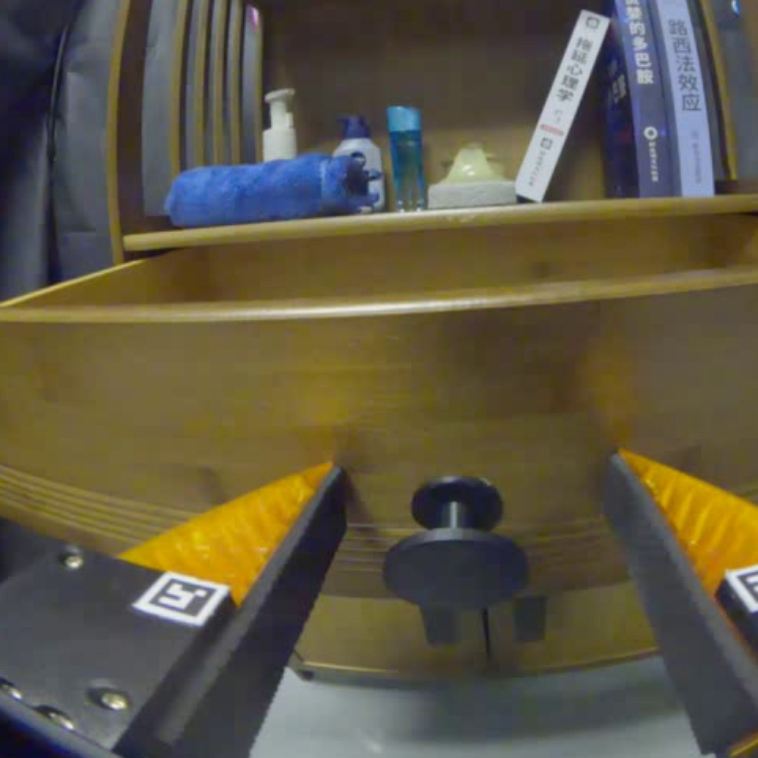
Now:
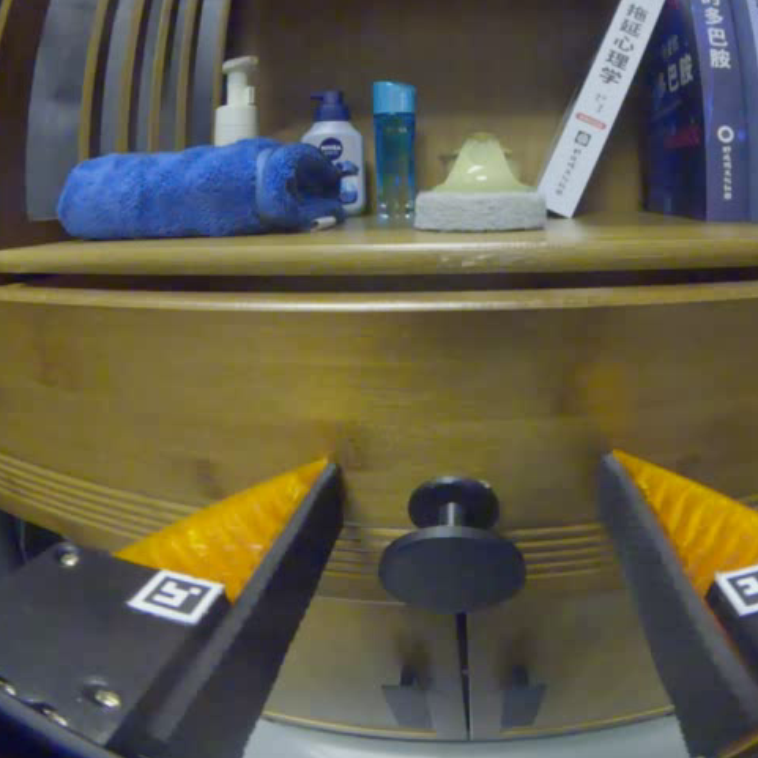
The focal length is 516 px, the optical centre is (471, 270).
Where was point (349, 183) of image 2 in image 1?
[373, 186]
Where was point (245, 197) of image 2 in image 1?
[314, 193]
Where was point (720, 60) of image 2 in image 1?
[645, 77]
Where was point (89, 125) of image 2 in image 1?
[176, 144]
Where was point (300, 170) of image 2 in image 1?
[349, 173]
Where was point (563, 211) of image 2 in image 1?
[534, 197]
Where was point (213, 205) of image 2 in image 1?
[293, 199]
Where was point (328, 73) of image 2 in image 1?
[348, 98]
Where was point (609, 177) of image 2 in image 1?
[577, 167]
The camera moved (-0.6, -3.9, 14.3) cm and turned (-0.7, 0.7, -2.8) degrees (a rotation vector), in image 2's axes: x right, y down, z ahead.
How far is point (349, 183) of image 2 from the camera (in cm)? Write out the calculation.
Same point in image 1: (373, 186)
Lens distortion: too large to triangulate
Depth ≈ 47.7 cm
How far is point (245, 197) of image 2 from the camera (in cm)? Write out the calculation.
Same point in image 1: (314, 193)
Lens distortion: too large to triangulate
Depth ≈ 25.9 cm
